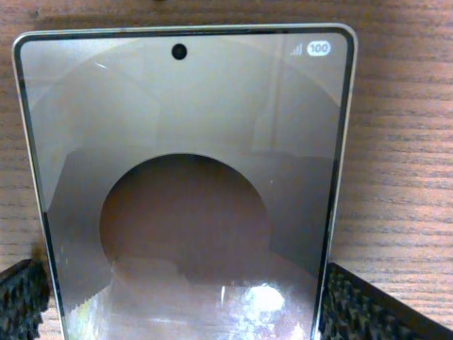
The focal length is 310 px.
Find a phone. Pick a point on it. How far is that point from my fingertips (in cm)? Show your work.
Where the fingertips would meet: at (183, 279), depth ~ 9.5 cm
Phone: at (185, 118), depth ~ 7.3 cm
Forward = object depth - fingertip depth = 7.3 - 9.5 = -2.2 cm
Right of the fingertips ~ 0.1 cm
Down from the fingertips ~ -4.6 cm
Straight-line distance = sqrt(forward**2 + right**2 + down**2) = sqrt((-2.2)**2 + 0.1**2 + (-4.6)**2) = 5.1 cm
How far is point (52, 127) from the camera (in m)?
0.074
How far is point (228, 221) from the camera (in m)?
0.083
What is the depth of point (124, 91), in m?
0.071
